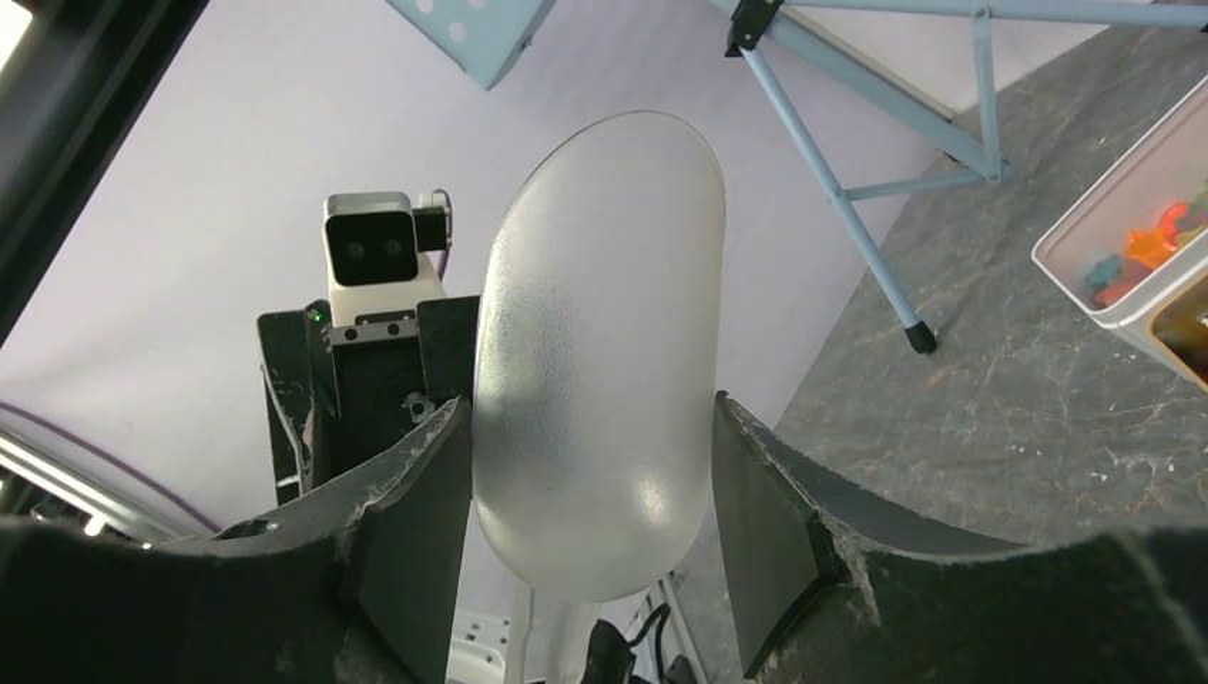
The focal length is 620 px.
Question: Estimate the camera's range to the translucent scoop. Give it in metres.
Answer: 0.14m.

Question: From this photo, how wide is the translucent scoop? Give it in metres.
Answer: 0.06m.

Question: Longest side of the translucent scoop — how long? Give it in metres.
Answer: 0.11m.

